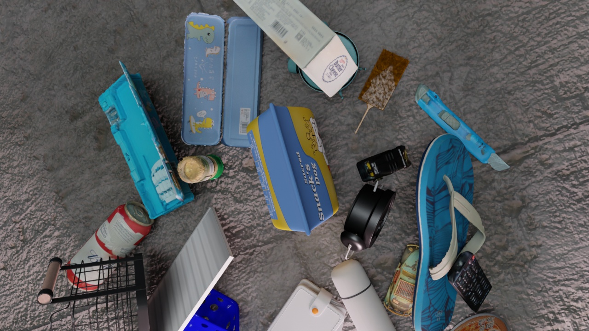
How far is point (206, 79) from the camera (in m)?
0.66
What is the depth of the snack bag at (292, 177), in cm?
56.5
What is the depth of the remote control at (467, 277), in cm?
56.8
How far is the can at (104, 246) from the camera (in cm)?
71.3
